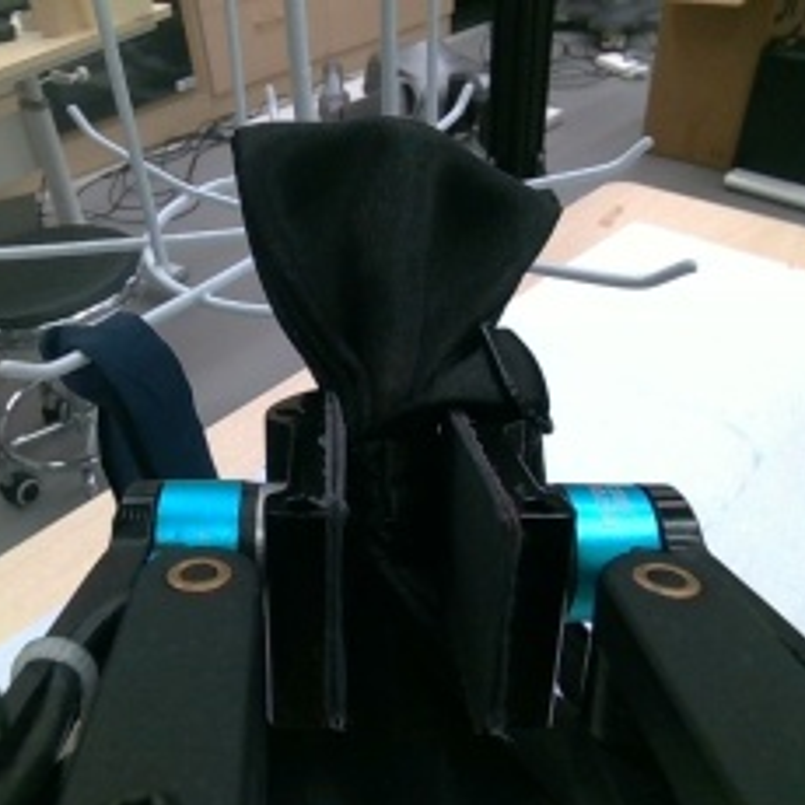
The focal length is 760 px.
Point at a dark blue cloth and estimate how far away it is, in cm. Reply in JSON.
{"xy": [131, 383], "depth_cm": 17.5}
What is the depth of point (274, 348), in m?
1.707
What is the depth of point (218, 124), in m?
2.847
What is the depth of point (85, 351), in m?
0.176
